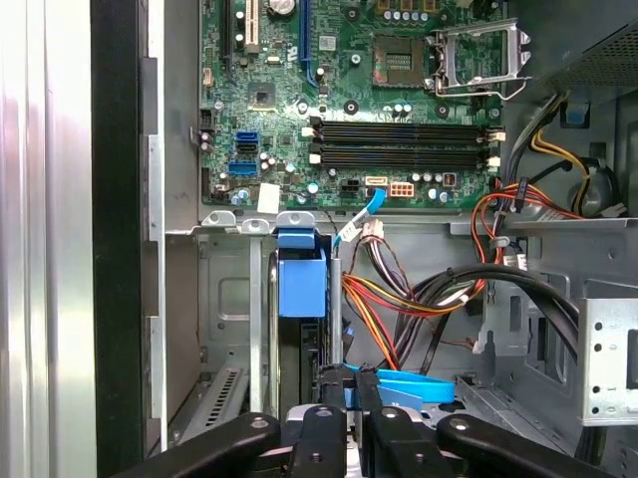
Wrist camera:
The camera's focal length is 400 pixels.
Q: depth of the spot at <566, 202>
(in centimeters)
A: Approximately 34.1 cm
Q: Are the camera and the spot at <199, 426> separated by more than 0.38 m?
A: No
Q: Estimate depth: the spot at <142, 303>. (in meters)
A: Approximately 0.162 m
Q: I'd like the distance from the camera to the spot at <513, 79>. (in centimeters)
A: Approximately 30.0 cm
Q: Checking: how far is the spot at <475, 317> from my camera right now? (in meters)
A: Approximately 0.346 m
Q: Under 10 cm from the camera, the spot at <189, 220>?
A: No
